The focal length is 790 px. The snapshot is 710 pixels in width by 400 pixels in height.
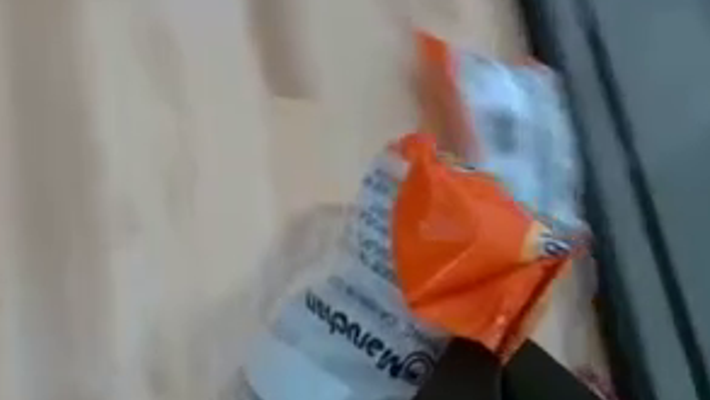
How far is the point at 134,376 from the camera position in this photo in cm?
35.1

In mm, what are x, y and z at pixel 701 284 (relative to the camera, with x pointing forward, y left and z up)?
(2380, -1091, -267)

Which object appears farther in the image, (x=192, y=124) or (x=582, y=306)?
(x=582, y=306)

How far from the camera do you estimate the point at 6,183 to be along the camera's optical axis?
0.352 m

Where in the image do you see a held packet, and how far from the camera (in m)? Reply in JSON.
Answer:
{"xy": [347, 340], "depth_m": 0.104}

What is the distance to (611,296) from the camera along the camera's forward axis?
529mm

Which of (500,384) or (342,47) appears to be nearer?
(500,384)

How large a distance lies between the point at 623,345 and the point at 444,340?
1.508 feet

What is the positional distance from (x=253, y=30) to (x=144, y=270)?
0.161m

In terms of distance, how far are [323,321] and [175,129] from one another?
1.041 ft

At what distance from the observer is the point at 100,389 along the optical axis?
0.342 metres

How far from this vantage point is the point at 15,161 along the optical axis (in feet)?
1.177

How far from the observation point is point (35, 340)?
335 millimetres

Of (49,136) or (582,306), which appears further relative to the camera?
(582,306)

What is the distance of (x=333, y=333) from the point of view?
10.5 cm

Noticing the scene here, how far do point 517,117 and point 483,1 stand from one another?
13.0 centimetres

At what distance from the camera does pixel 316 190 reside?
0.441 m

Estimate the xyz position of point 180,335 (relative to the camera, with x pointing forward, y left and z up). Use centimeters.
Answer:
(36.9, 8.0, -6.4)
